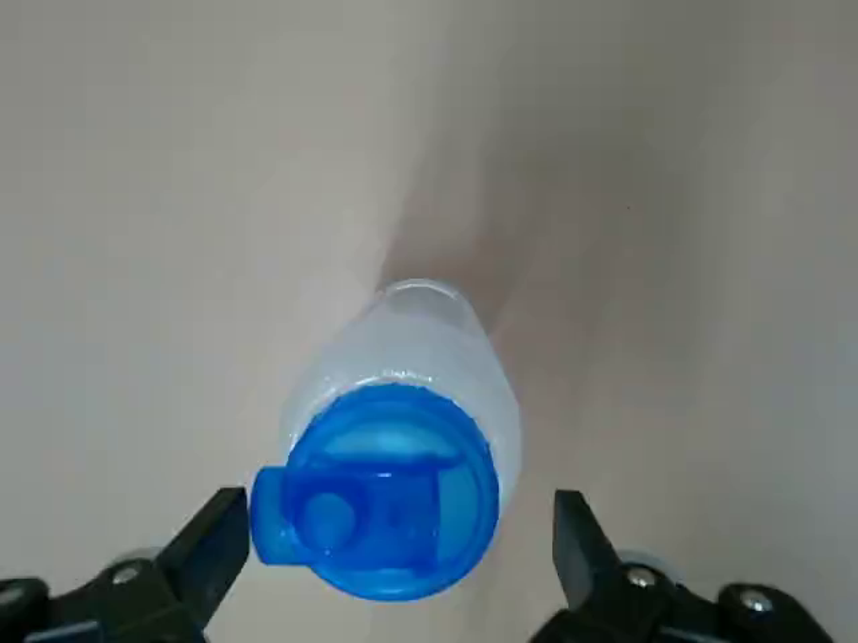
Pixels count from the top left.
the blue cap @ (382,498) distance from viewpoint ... 14 cm
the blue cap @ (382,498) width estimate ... 6 cm
